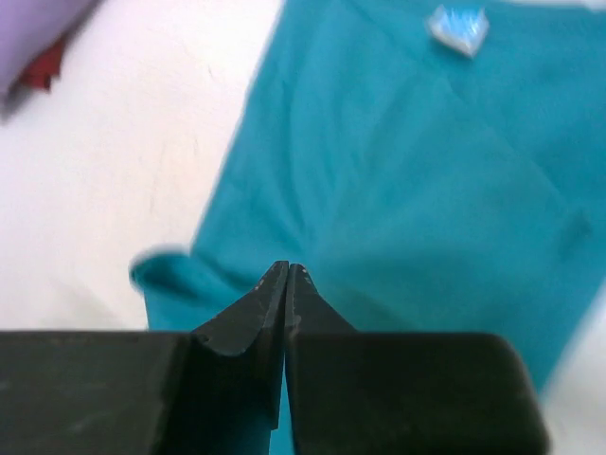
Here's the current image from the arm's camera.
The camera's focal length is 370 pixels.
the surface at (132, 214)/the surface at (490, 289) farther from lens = surface at (132, 214)
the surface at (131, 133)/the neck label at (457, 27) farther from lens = surface at (131, 133)
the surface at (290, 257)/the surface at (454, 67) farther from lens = surface at (290, 257)
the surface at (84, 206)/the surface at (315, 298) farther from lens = surface at (84, 206)
